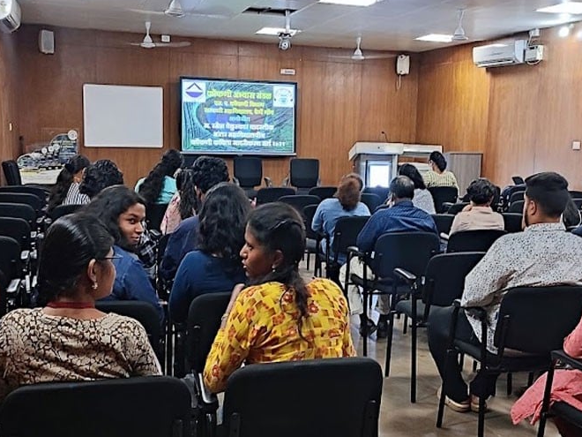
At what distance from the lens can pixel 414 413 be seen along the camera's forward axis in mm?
3356

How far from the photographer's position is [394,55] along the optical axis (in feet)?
41.8

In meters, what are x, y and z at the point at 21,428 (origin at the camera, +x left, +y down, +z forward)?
(0.64, 0.50, 1.53)

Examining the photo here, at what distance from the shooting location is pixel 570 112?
9.25 metres

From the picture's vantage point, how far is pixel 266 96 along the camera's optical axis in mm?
11794

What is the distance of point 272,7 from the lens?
340 inches

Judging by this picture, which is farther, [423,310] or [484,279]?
[423,310]

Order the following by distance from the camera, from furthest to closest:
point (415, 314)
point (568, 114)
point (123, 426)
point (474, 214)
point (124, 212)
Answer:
point (568, 114)
point (474, 214)
point (415, 314)
point (124, 212)
point (123, 426)

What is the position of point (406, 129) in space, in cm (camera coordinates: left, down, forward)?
(-237, -182, 1306)

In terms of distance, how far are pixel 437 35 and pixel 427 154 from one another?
2.16m

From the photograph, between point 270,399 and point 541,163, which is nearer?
point 270,399

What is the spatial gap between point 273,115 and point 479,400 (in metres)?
9.34

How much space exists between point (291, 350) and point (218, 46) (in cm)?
1032

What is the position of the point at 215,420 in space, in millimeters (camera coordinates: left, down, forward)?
(230, 615, 1959)

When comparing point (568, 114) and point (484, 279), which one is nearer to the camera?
point (484, 279)

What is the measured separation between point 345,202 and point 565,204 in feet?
8.57

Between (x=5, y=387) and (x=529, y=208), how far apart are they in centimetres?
226

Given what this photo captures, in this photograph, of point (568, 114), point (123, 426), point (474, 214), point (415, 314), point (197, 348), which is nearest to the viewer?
point (123, 426)

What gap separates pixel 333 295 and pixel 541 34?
9.07 meters

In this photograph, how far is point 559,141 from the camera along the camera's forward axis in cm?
948

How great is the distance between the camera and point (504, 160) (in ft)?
34.8

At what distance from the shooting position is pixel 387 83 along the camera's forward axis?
1283 cm

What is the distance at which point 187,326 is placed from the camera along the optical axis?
247 cm
